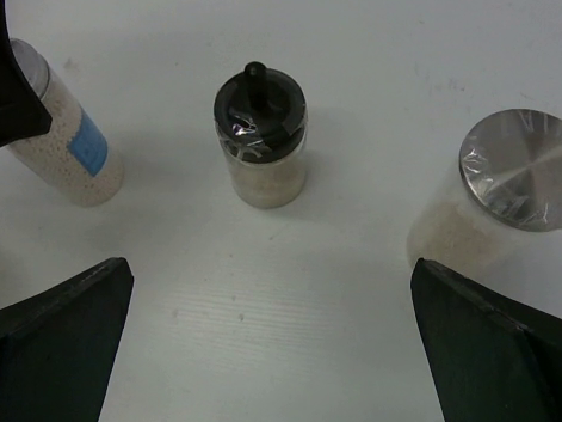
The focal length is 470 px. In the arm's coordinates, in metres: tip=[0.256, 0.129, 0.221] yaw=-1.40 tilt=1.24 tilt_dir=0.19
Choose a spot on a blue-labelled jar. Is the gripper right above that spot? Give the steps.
Blue-labelled jar: pixel (75, 151)
Going straight down, the gripper lands at: (288, 340)
Error right in the picture ≈ -0.149 m
Error up in the picture ≈ 0.125 m
Picture right, in the arm's axes = (cos(yaw), sin(yaw)) = (cos(-1.40), sin(-1.40)) = (0.170, -0.985)
Picture up, in the arm's axes = (-sin(yaw), cos(yaw)) = (0.985, 0.170)
Move = error right · picture right + error up · picture up = -0.149 · (0.170, -0.985) + 0.125 · (0.985, 0.170) = (0.098, 0.168) m
Target = tip + move = (0.256, 0.129) + (0.098, 0.168) = (0.354, 0.297) m
Distance to move = √(0.098² + 0.168²) = 0.194 m
Lined up (within 0.02 m)? 0.194 ≥ 0.02, so no
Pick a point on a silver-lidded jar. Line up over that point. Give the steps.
Silver-lidded jar: pixel (520, 187)
Going straight down, the gripper lands at: (288, 340)
Error right in the picture ≈ 0.121 m
Error up in the picture ≈ 0.057 m
Picture right, in the arm's axes = (cos(yaw), sin(yaw)) = (cos(-1.40), sin(-1.40)) = (0.170, -0.985)
Picture up, in the arm's axes = (-sin(yaw), cos(yaw)) = (0.985, 0.170)
Move = error right · picture right + error up · picture up = 0.121 · (0.170, -0.985) + 0.057 · (0.985, 0.170) = (0.077, -0.109) m
Target = tip + move = (0.256, 0.129) + (0.077, -0.109) = (0.333, 0.020) m
Distance to move = √(0.077² + (-0.109)²) = 0.133 m
Lined up before the move (within 0.02 m)? 0.133 ≥ 0.02, so no
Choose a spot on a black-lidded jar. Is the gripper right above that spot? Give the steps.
Black-lidded jar: pixel (260, 139)
Going straight down, the gripper lands at: (288, 340)
Error right in the picture ≈ -0.013 m
Error up in the picture ≈ 0.114 m
Picture right, in the arm's axes = (cos(yaw), sin(yaw)) = (cos(-1.40), sin(-1.40)) = (0.170, -0.985)
Picture up, in the arm's axes = (-sin(yaw), cos(yaw)) = (0.985, 0.170)
Move = error right · picture right + error up · picture up = -0.013 · (0.170, -0.985) + 0.114 · (0.985, 0.170) = (0.110, 0.032) m
Target = tip + move = (0.256, 0.129) + (0.110, 0.032) = (0.366, 0.161) m
Distance to move = √(0.110² + 0.032²) = 0.115 m
Lined up (within 0.02 m)? 0.115 ≥ 0.02, so no
